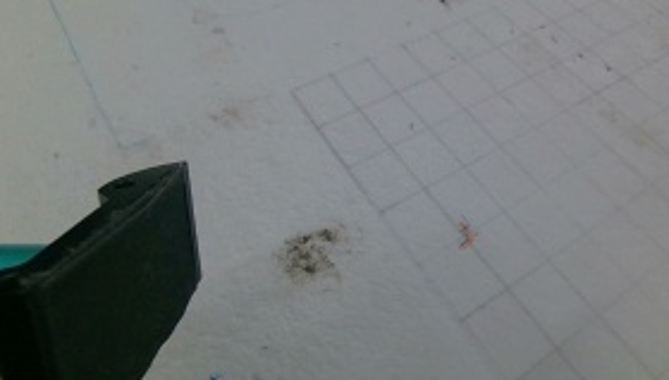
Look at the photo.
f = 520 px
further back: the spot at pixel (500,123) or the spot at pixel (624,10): the spot at pixel (624,10)
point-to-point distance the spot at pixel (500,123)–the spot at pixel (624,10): 0.12 metres
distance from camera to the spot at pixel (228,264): 0.18 metres
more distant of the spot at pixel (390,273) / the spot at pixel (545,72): the spot at pixel (545,72)
